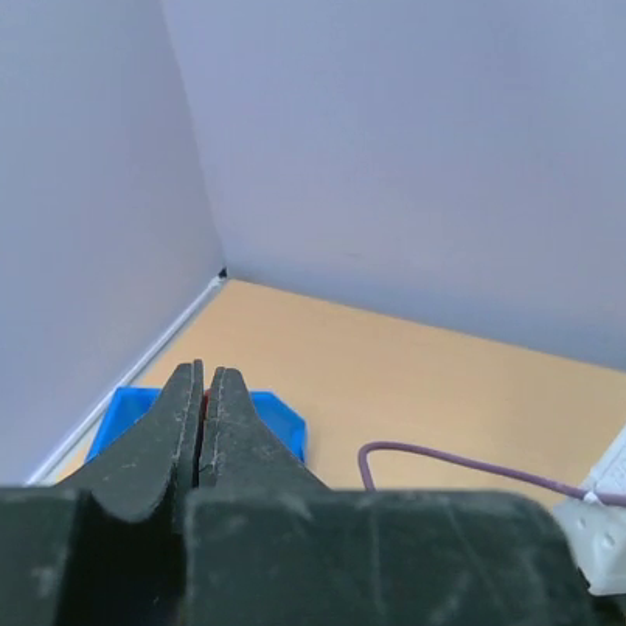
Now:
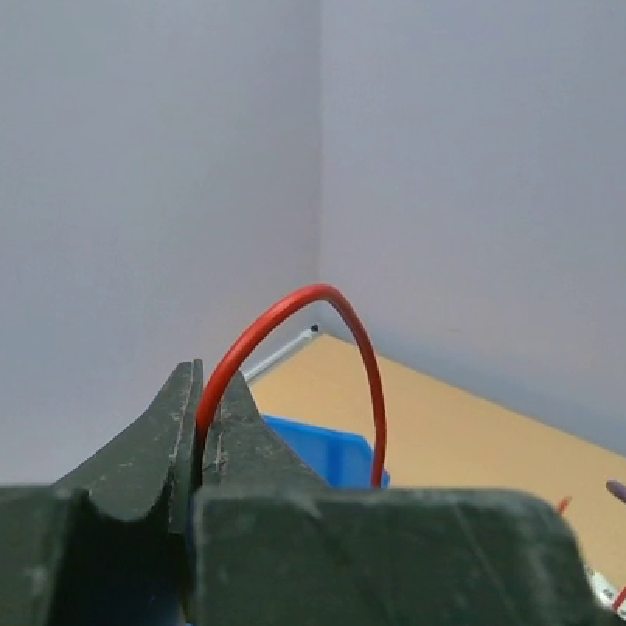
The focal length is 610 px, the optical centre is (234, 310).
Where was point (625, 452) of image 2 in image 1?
[525, 341]
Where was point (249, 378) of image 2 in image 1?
[166, 342]
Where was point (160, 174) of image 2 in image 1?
[13, 172]
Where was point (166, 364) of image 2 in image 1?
[75, 354]
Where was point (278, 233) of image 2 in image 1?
[161, 194]
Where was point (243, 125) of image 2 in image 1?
[91, 96]
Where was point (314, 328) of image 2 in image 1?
[222, 274]
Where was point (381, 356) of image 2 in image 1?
[290, 292]
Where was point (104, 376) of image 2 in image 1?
[11, 385]
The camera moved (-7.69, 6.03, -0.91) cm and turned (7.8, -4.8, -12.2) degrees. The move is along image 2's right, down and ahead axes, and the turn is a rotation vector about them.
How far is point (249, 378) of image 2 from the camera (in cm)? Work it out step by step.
Same point in image 1: (166, 342)
Lens distortion: small
Without the rotation = (166, 342) rotated by (-7.8, 4.8, 12.2) degrees = (202, 415)
Shift in x = 202 - 249 = -47 px
Pixels from centre = 202 - 234 = -32 px
Depth = (focal length * move right - pixels from centre * move ahead) / shift = (610 * (-7.69) - (-32) * (-0.91)) / (-47) = (-4690.9 - 29.12) / (-47) = -4720.02 / (-47) = 100.4 cm
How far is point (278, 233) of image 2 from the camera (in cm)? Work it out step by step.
Same point in image 1: (161, 194)
Lens distortion: small
Without the rotation = (161, 194) rotated by (-7.8, 4.8, 12.2) degrees = (230, 271)
Shift in x = 230 - 278 = -48 px
Pixels from centre = 230 - 234 = -4 px
Depth = (focal length * move right - pixels from centre * move ahead) / shift = (610 * (-7.69) - (-4) * (-0.91)) / (-48) = (-4690.9 - 3.64) / (-48) = -4694.54 / (-48) = 97.8 cm
